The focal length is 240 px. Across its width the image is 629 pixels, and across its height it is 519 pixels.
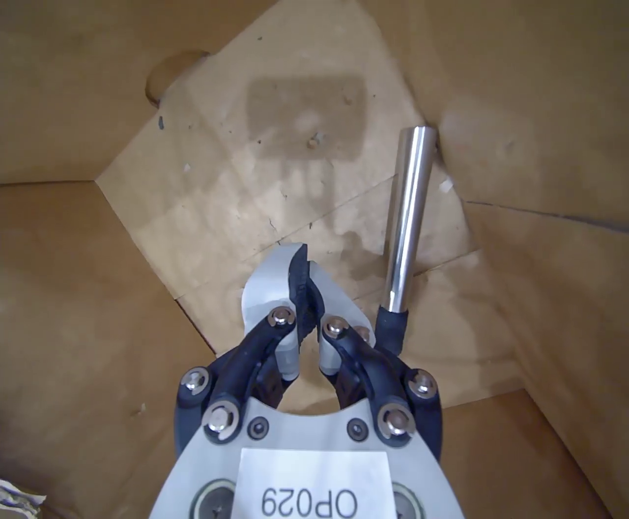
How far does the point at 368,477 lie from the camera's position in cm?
7.4

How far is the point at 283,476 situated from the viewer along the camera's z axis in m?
0.075

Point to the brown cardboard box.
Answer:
(74, 295)
